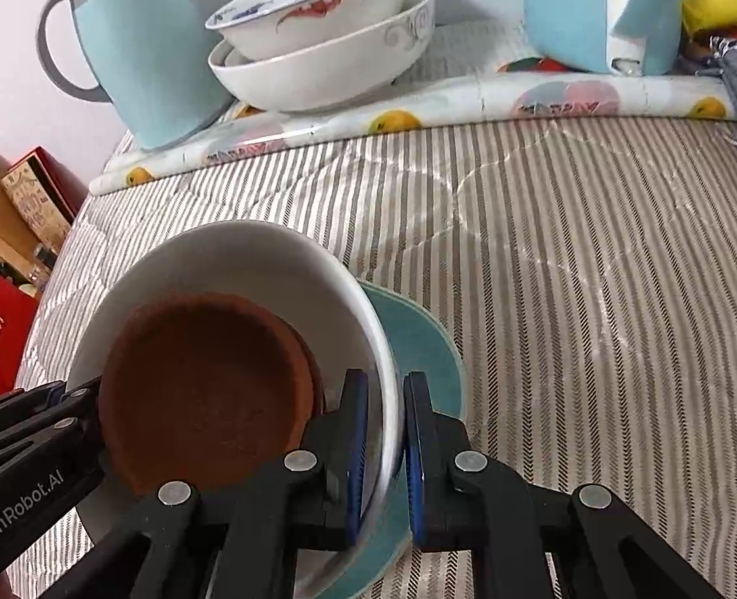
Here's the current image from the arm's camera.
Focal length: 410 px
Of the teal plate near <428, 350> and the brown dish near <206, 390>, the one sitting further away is the teal plate.
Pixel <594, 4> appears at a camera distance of 7.7 inches.
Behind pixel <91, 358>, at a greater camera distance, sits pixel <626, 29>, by 2.5 inches.
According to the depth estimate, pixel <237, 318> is 4.8 inches from the camera.
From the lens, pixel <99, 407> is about 4.1 inches away.
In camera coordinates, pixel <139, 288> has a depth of 5.2 inches.
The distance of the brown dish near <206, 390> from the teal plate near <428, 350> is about 3.3 inches.
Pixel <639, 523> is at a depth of 2.1 inches.
